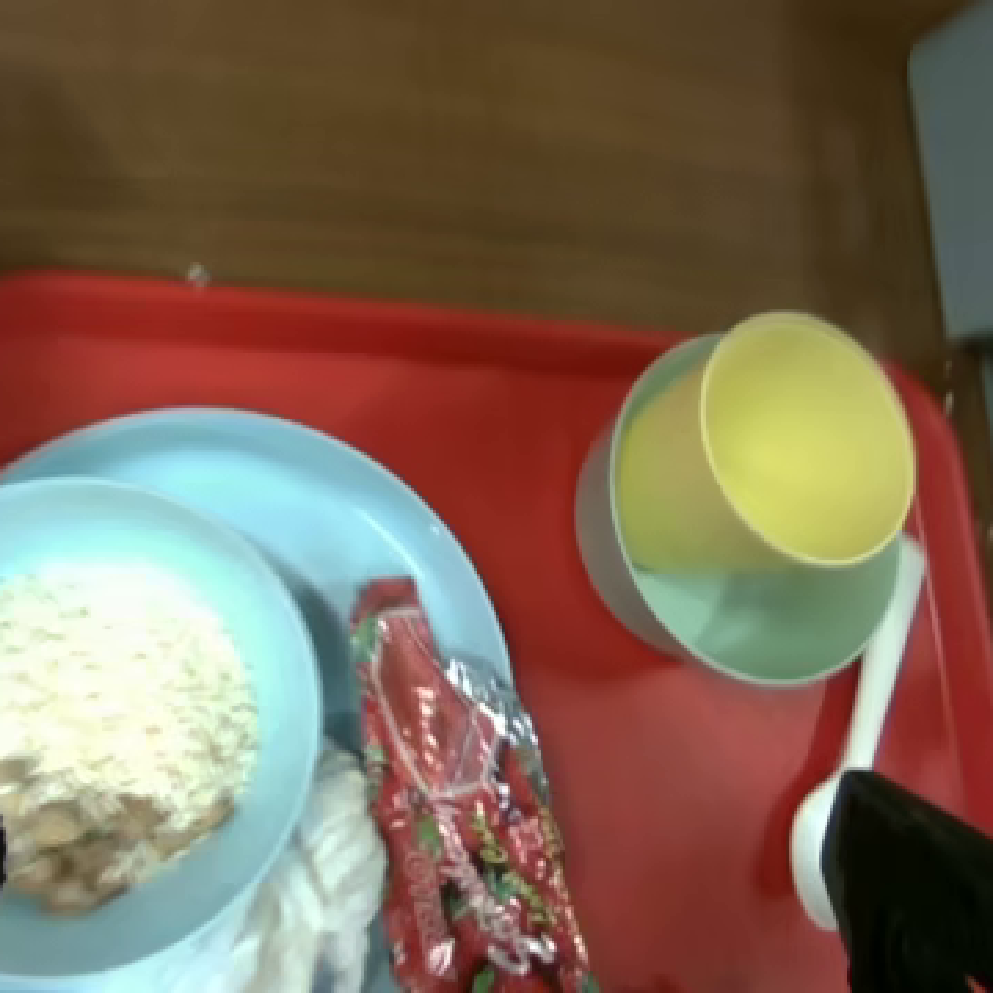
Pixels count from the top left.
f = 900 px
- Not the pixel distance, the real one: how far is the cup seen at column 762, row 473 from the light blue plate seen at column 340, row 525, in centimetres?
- About 13.2 centimetres
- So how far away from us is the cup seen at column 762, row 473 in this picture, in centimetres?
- About 26.6 centimetres
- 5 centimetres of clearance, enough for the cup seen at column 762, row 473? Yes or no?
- No
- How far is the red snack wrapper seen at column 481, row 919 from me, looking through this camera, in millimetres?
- About 258 millimetres
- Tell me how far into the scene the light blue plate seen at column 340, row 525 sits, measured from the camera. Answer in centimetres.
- About 29.4 centimetres
